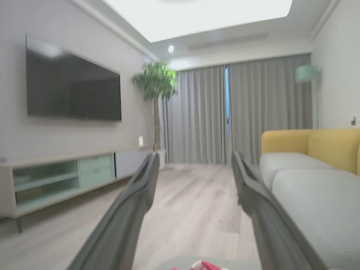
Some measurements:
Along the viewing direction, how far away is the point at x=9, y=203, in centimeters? Roughly 130.6 centimeters.
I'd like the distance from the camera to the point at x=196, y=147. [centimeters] Roughly 393.8 centimeters.
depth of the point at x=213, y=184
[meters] Roughly 2.336 meters.
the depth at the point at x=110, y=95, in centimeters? Roughly 258.3 centimeters.
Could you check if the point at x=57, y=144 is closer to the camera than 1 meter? No.
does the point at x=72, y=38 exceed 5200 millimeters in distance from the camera No.
